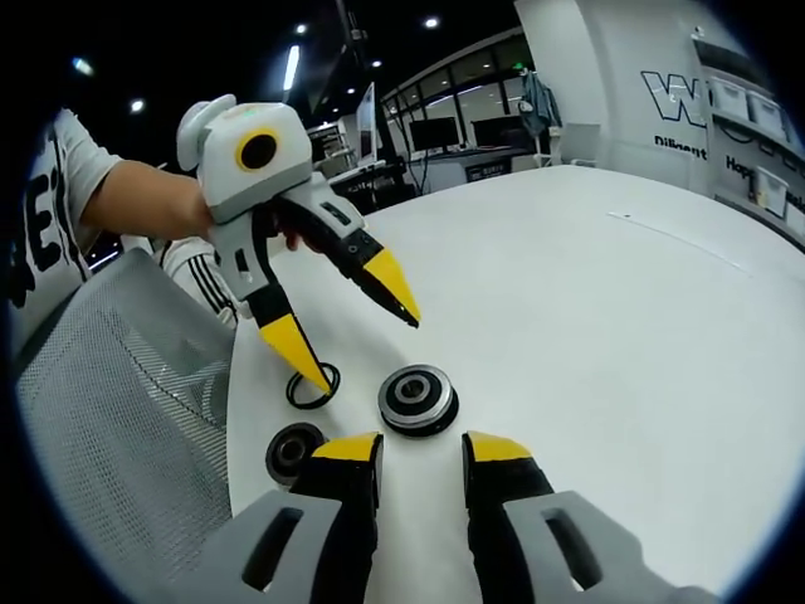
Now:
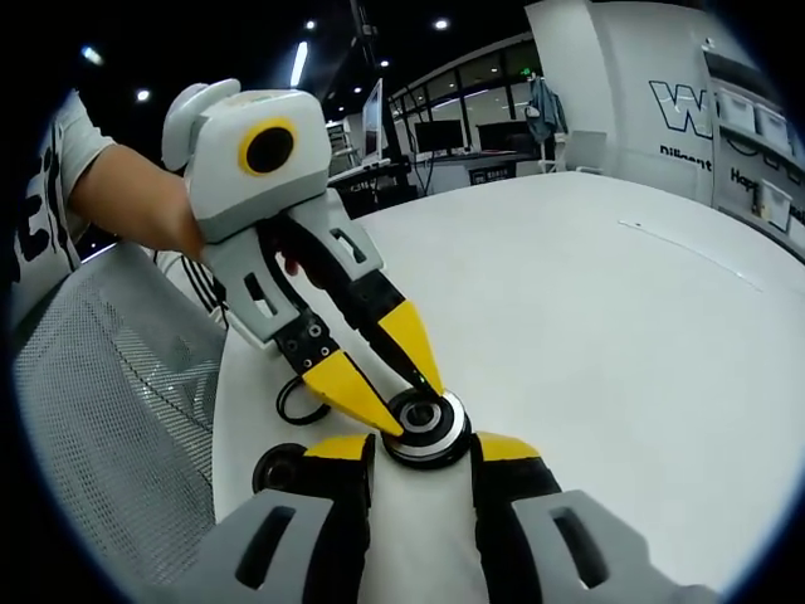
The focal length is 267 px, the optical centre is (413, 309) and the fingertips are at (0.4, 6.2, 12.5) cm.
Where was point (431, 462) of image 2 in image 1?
[420, 429]
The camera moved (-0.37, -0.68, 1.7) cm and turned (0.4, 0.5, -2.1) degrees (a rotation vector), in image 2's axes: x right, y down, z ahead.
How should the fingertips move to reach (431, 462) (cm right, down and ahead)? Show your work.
Same point in image 1: (420, 429)
Lens distortion: too large to triangulate
Estimated depth: about 10.8 cm
Right of the camera: about 0.8 cm
Down from the camera: about 7.0 cm
From the fingertips = (right, down, depth) - fingertips = (0.8, 7.0, 10.8) - (0.4, 6.2, 12.5) = (0.4, 0.8, -1.7) cm
Is that point where the fingertips would close? yes
